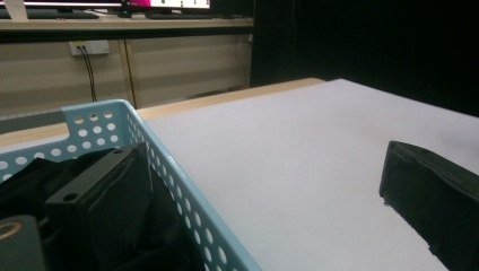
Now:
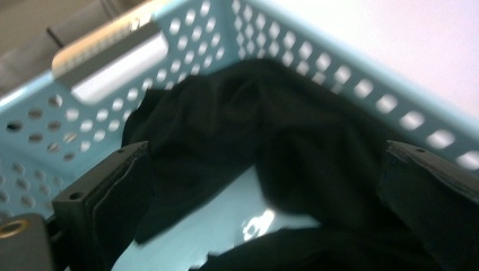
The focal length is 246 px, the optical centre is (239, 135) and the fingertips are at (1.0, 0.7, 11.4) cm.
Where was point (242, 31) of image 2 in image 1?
[131, 136]
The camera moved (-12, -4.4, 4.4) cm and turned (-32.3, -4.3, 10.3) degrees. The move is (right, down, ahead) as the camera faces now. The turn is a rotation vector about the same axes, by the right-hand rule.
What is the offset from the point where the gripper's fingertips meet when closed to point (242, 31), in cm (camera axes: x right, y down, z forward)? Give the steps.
In image 1: (131, 136)
Lens distortion: small
Without the rotation = (131, 136) rotated by (32.3, 4.3, -10.3) degrees = (127, 7)
Parallax in x = 127 − 242 = -115 px
Pixels from centre = 127 − 239 = -112 px
Depth = (focal length × move right − pixels from centre × move ahead) ÷ parallax = (246 × (-12) − (-112) × 4.4) ÷ (-115) = (-2952 − (-492.8)) ÷ (-115) = -2459.2 ÷ (-115) = 21.4 cm
Right of the camera ≈ 0.2 cm
Down from the camera ≈ -9.2 cm
From the fingertips = (right, down, depth) − fingertips = (0.2, -9.2, 21.4) − (1.0, 0.7, 11.4) = (-0.8, -9.9, 10.0) cm
Between the fingers? no
